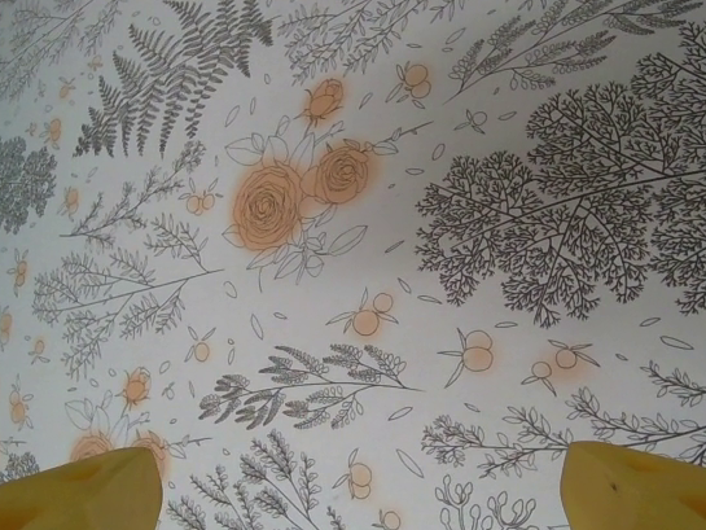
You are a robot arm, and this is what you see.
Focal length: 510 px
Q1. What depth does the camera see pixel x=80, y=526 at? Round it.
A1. The camera is 0.07 m from pixel x=80, y=526.

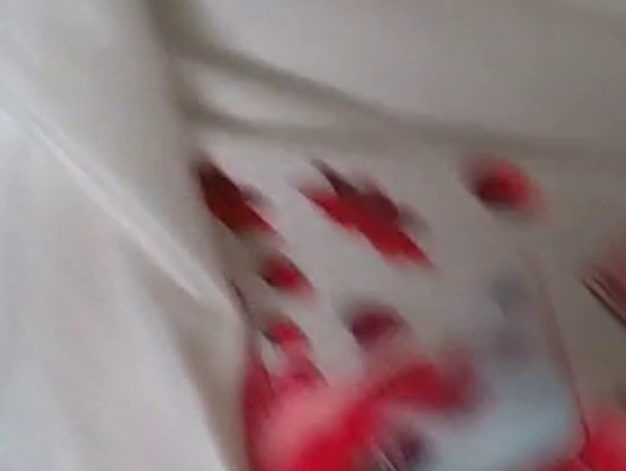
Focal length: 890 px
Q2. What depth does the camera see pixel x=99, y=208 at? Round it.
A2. The camera is 0.19 m from pixel x=99, y=208.

